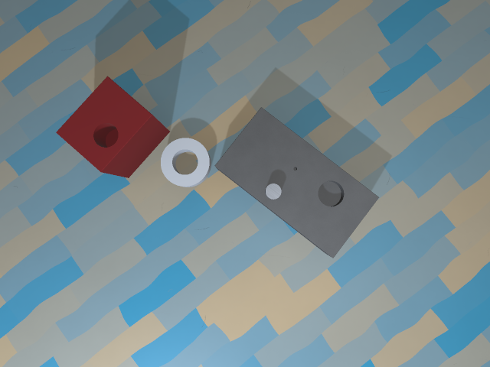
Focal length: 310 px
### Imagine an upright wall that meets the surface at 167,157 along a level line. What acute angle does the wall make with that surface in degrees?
90

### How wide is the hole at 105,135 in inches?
1

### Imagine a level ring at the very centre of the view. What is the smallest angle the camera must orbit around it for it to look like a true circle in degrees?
4

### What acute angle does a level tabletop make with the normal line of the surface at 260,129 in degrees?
90

